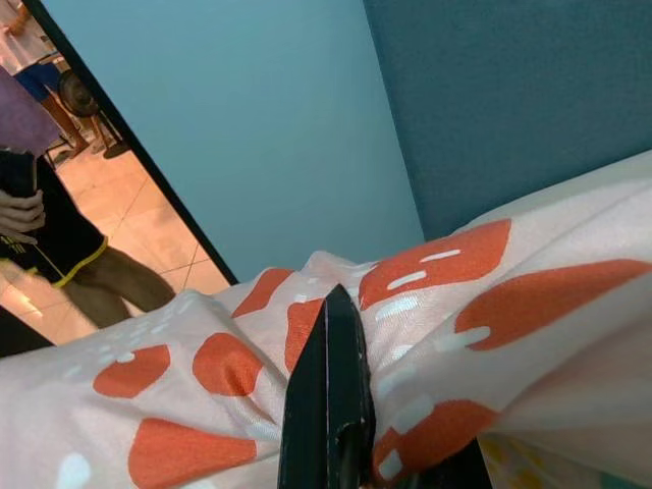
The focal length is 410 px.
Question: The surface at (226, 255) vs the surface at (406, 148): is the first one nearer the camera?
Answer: no

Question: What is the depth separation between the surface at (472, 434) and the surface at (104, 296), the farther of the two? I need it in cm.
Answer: approximately 91.9 cm

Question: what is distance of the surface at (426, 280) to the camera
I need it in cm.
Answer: approximately 9.7 cm

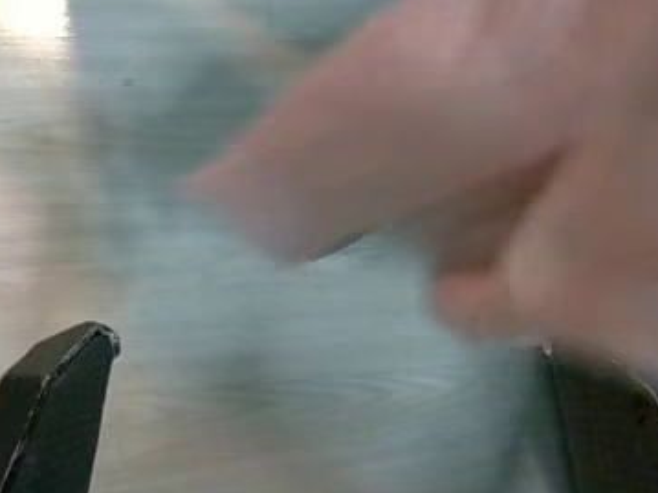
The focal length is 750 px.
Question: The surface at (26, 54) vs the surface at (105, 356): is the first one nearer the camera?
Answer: no

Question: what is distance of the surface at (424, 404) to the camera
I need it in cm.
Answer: approximately 76.3 cm

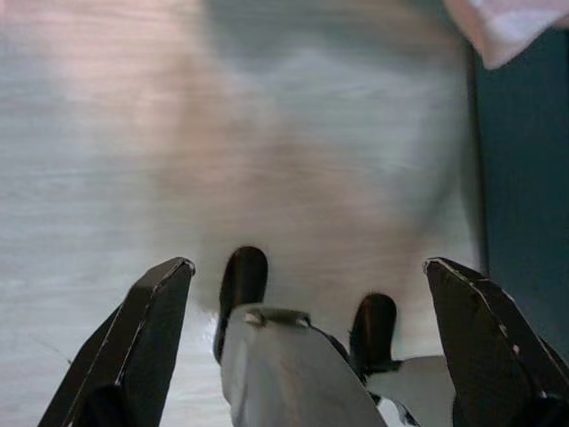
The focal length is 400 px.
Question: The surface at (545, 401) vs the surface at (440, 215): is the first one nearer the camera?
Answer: yes

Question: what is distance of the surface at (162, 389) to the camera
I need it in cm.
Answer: approximately 8.7 cm

